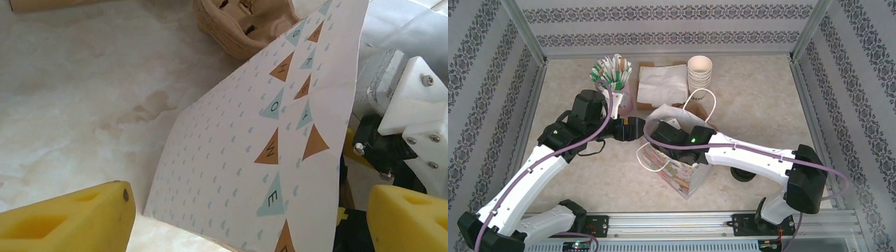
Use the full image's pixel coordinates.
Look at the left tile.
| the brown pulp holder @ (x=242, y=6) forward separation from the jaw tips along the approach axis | 0.33m |
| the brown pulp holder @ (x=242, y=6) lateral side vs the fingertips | left |
